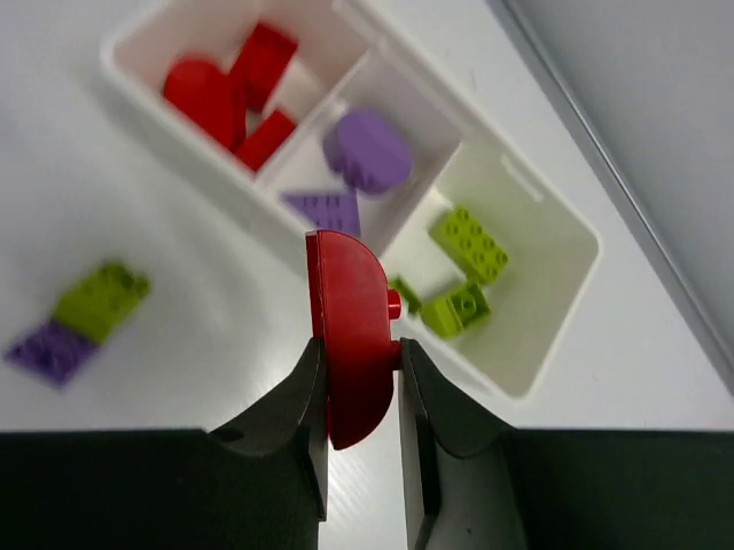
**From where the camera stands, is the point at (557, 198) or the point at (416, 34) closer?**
The point at (557, 198), it seems.

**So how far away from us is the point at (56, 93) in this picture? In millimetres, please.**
Roughly 280 mm.

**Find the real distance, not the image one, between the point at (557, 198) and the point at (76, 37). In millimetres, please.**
The distance is about 335 mm.

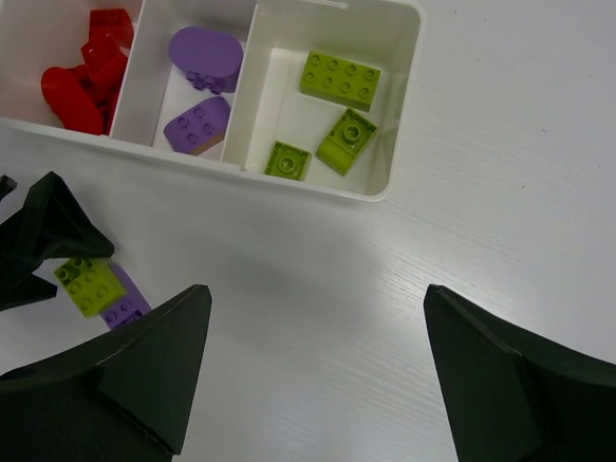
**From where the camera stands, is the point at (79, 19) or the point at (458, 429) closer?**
The point at (458, 429), it seems.

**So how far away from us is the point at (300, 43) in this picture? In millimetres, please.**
Roughly 361 mm.

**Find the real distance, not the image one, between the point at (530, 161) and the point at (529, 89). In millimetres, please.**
The distance is about 65 mm.

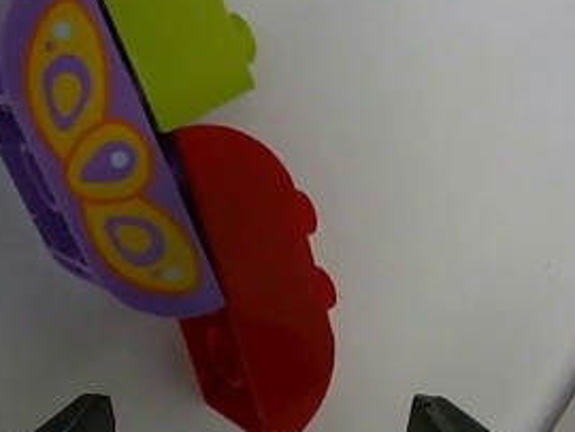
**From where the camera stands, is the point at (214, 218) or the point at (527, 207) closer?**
The point at (214, 218), it seems.

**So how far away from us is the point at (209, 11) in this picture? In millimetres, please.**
Roughly 141 mm.

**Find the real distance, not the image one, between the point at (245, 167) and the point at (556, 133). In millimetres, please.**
The distance is about 110 mm.

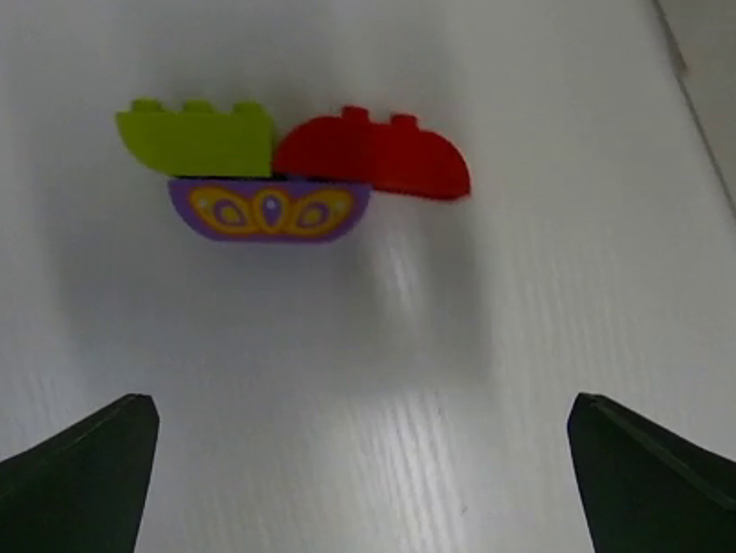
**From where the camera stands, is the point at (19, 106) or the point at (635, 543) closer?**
The point at (635, 543), it seems.

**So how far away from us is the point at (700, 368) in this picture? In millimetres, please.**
Roughly 265 mm.

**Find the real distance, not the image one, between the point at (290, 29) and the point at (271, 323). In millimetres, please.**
The distance is about 103 mm.

